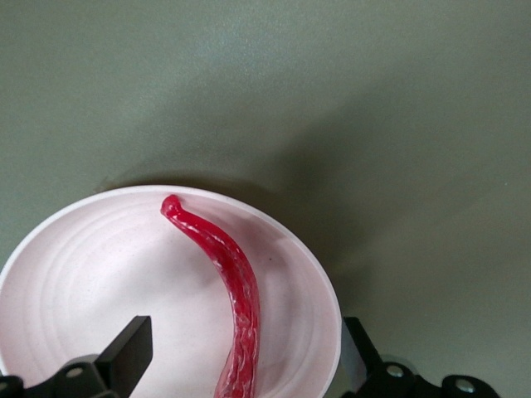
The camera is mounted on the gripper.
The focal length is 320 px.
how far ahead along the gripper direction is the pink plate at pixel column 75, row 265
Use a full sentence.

The pink plate at pixel column 75, row 265 lies ahead of the gripper tips, along the gripper axis, by 2.5 centimeters.

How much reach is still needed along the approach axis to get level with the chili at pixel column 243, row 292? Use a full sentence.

Projected onto the approach axis, the distance from the fingertips to the chili at pixel column 243, row 292 comes to 1.9 centimeters.

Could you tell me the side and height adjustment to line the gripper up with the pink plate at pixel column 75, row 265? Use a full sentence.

You point straight at the pink plate at pixel column 75, row 265 after moving 10.2 centimeters left and 2.3 centimeters up.

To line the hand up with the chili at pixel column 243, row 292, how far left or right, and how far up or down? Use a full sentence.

The in-plane displacement between the gripper axis and the chili at pixel column 243, row 292 amounts to 0.4 centimeters left and 1.0 centimeters up.

